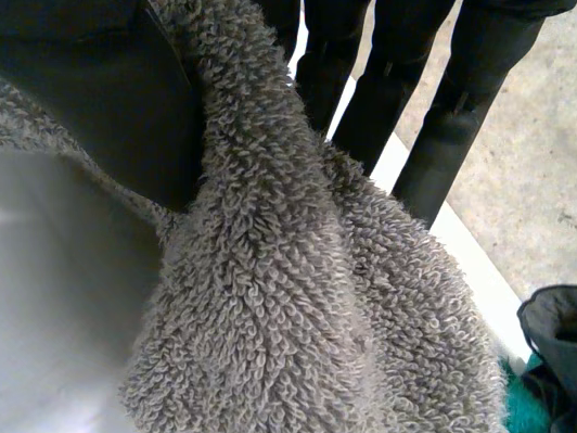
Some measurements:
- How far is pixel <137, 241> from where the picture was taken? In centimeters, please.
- Estimated at 16.7 centimeters.
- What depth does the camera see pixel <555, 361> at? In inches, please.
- The depth is 10.0 inches.
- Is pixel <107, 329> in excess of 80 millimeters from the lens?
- Yes
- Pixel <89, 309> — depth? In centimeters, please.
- Somewhere near 13.8 centimeters.
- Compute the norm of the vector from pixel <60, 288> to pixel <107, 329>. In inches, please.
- My estimate is 0.8 inches.
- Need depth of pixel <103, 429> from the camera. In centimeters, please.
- About 12.1 centimeters.
